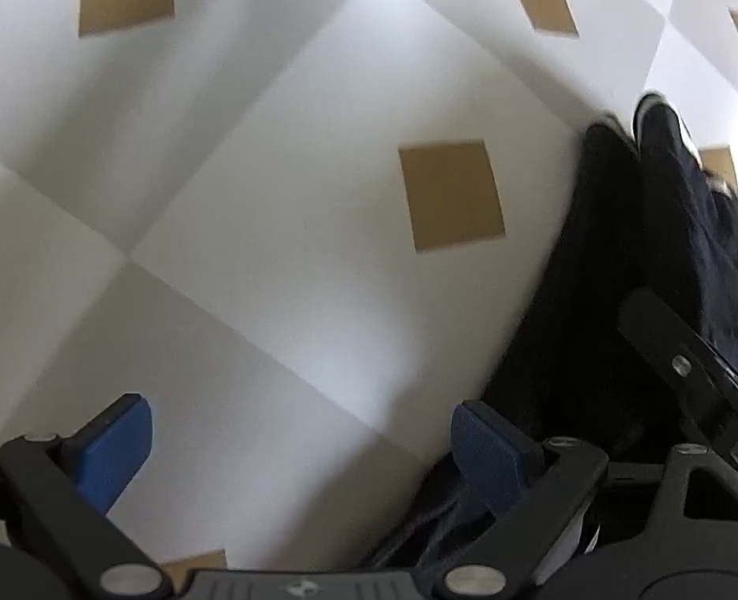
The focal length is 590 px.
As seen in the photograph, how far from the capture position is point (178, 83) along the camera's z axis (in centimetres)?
21.0

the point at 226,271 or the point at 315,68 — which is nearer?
the point at 226,271

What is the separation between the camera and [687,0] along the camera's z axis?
15.19 inches

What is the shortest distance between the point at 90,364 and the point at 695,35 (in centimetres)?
46.7

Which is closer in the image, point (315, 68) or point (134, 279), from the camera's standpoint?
point (134, 279)

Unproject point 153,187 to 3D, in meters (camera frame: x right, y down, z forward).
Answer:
(-0.077, -0.040, 0.198)

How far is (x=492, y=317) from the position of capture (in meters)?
0.227

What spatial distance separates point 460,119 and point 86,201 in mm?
155

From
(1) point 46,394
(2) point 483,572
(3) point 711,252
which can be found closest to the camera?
(2) point 483,572

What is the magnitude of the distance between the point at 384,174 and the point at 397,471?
0.110m

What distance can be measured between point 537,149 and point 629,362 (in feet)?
0.351

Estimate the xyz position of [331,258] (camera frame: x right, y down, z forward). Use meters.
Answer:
(-0.013, -0.015, 0.208)

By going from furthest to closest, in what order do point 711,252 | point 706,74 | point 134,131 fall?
point 706,74, point 711,252, point 134,131

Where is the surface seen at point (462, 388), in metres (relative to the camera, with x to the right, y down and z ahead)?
(0.035, 0.033, 0.217)

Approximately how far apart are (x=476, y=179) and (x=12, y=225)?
183mm

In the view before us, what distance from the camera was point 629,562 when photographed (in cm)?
6.5

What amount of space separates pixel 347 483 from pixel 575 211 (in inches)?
5.94

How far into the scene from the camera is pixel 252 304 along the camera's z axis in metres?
0.196

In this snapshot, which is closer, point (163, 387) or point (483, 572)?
point (483, 572)

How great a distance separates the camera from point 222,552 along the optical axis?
0.176 m

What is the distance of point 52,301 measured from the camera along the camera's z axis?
180 mm

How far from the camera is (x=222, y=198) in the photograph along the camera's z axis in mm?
202

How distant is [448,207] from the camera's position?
22.8 centimetres
